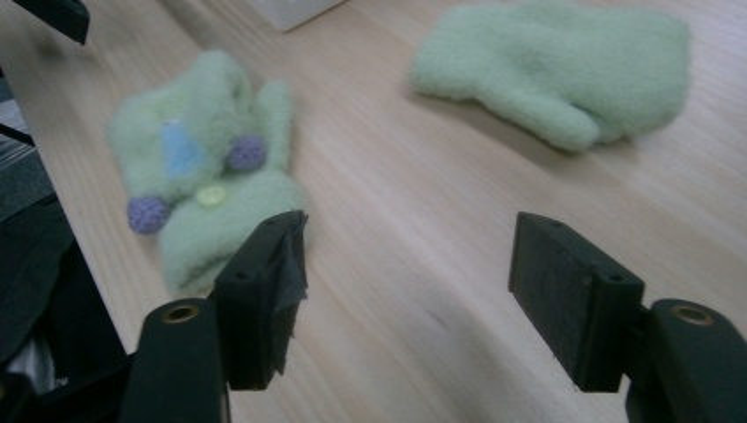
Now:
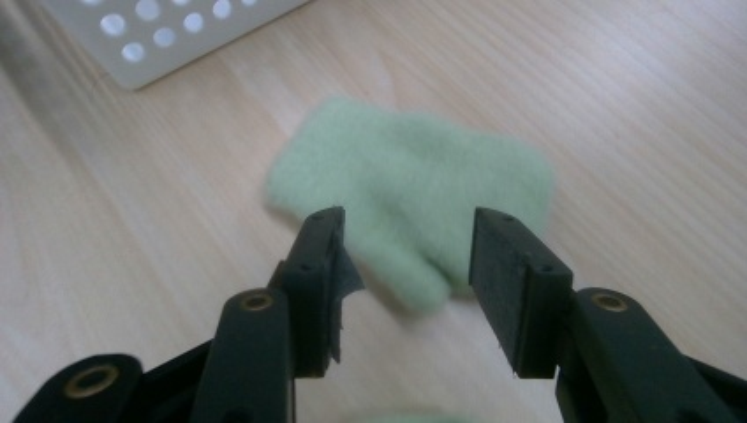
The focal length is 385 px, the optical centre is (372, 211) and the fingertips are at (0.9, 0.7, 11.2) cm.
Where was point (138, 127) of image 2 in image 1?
[290, 56]
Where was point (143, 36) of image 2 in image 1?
out of view
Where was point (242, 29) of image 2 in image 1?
out of view
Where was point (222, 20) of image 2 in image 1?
out of view
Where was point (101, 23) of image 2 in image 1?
out of view
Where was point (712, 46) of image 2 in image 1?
out of view
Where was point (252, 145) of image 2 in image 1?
[387, 57]
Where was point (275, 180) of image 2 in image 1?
[420, 62]
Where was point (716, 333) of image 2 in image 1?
out of view
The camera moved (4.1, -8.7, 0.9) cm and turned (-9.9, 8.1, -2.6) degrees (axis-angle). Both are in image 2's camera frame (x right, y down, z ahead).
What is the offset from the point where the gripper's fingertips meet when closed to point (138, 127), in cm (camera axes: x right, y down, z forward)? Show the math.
Match in image 1: (290, 56)
Lens distortion: small
With the camera's turn undone = (290, 56) rotated by (9.9, -8.1, 2.6) degrees = (230, -43)
Disparity in y = -43 - 127 = -170 px
Pixels from centre = -43 - 211 = -254 px
Depth = (focal length × move down - pixels from centre × move ahead) / disparity = (385 × (-8.7) - (-254) × 0.9) / (-170) = (-3349.5 - (-228.6)) / (-170) = -3120.9 / (-170) = 18.4 cm
Right of the camera = (x - centre x) × depth / focal length = (138 - 372) × 18.4 / 385 = -11.2 cm
Down from the camera = (y - centre y) × depth / focal length = (127 - 211) × 18.4 / 385 = -4.0 cm
Offset = (right, down, depth) - fingertips = (-11.2, -4.0, 18.4) - (0.9, 0.7, 11.2) = (-12.1, -4.7, 7.2) cm
Between the fingers? no
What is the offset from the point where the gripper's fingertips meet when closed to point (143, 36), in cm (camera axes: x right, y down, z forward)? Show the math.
Match in image 1: out of view, so can't triangulate
Depth ≈ 16.6 cm
Right of the camera ≈ -10.0 cm
Down from the camera ≈ -7.7 cm
Offset = (right, down, depth) - fingertips = (-10.0, -7.7, 16.6) - (0.9, 0.7, 11.2) = (-10.9, -8.4, 5.4) cm
Between the fingers? no
